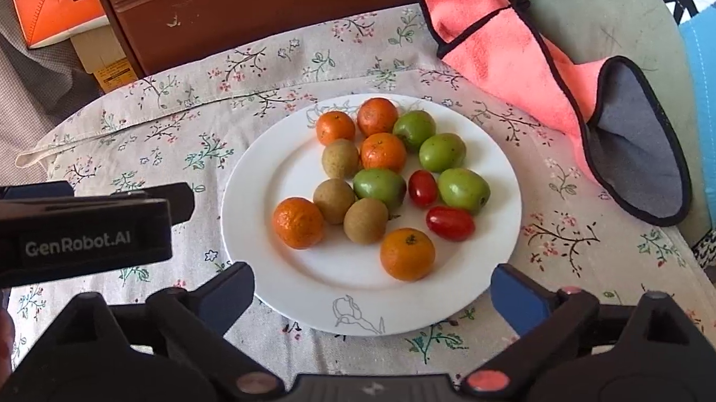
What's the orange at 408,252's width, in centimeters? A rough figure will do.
3 cm.

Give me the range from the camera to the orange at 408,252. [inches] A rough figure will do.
9 in.

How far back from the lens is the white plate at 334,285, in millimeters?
229 mm.

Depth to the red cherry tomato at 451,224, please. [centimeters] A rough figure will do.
24 cm.

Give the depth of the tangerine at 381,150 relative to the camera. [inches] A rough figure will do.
11 in.

